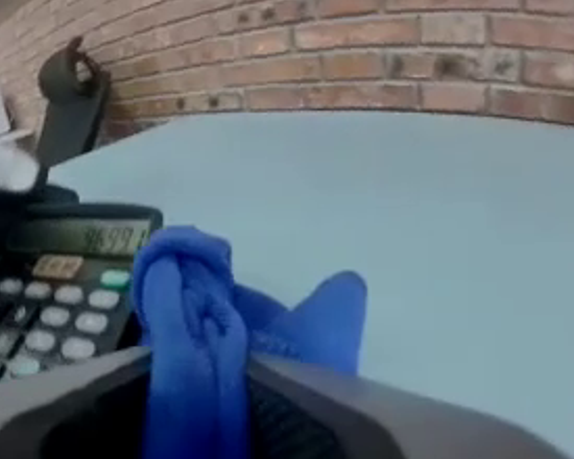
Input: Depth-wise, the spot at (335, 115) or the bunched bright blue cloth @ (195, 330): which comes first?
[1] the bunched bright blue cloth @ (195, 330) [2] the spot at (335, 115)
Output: 1
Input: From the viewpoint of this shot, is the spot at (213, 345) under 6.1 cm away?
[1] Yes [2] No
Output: 2
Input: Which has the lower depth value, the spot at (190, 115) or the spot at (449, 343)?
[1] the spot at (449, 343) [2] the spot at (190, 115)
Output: 1
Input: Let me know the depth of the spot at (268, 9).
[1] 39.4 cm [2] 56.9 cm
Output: 2
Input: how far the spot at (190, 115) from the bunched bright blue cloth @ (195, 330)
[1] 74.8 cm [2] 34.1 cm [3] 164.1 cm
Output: 1
